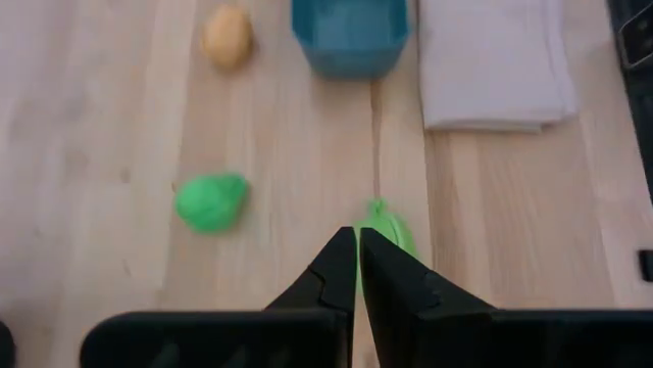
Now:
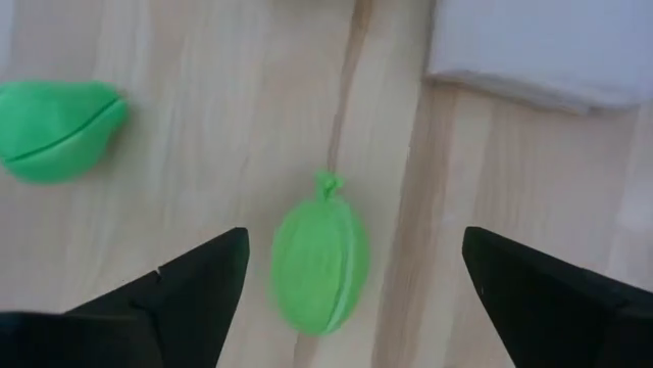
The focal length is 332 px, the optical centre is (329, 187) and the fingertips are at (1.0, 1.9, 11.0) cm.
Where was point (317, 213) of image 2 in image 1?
[374, 224]
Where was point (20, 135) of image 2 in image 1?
[201, 203]
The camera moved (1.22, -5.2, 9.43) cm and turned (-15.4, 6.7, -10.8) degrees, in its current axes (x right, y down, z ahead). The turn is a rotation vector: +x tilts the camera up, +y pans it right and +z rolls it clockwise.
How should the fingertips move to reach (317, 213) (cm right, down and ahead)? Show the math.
In image 1: (374, 224)
Lens distortion: small
Corrected for the turn = (374, 224) rotated by (15.4, -6.7, 10.8) degrees = (336, 139)
Disparity in y = 139 - 213 = -74 px
Pixels from centre = 139 - 187 = -48 px
Depth = (focal length * move down - pixels from centre * move ahead) / disparity = (332 * (-5.2) - (-48) * 9.43) / (-74) = (-1726.4 - (-452.64)) / (-74) = -1273.76 / (-74) = 17.2 cm
Right of the camera = (x - centre x) * depth / focal length = (317 - 329) * 17.2 / 332 = -0.6 cm
Down from the camera = (y - centre y) * depth / focal length = (213 - 187) * 17.2 / 332 = 1.3 cm
From the fingertips = (right, down, depth) - fingertips = (-0.6, 1.3, 17.2) - (1.0, 1.9, 11.0) = (-1.6, -0.6, 6.2) cm
Between the fingers? no
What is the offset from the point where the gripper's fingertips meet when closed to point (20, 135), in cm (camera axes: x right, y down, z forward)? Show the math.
In image 1: (201, 203)
Lens distortion: small
Corrected for the turn = (201, 203) rotated by (15.4, -6.7, 10.8) degrees = (157, 80)
Disparity in x = 157 - 20 = 137 px
Pixels from centre = 157 - 329 = -172 px
Depth = (focal length * move right - pixels from centre * move ahead) / disparity = (332 * 1.22 - (-172) * 9.43) / 137 = (405.04 - (-1621.96)) / 137 = 2027 / 137 = 14.8 cm
Right of the camera ≈ -14.0 cm
Down from the camera ≈ -2.3 cm
From the fingertips = (right, down, depth) - fingertips = (-14.0, -2.3, 14.8) - (1.0, 1.9, 11.0) = (-15.0, -4.2, 3.8) cm
Between the fingers? no
